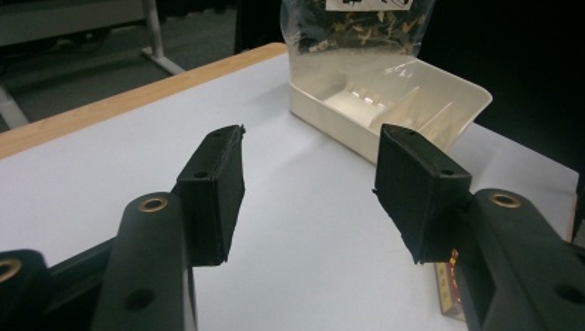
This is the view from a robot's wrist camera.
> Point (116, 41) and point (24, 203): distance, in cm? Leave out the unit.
202.7
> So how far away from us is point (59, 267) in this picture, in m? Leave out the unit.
0.067
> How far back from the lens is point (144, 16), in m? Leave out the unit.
1.664
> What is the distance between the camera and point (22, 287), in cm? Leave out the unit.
5.6
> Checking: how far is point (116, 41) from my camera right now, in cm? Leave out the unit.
193.0
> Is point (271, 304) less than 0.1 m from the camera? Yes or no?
No
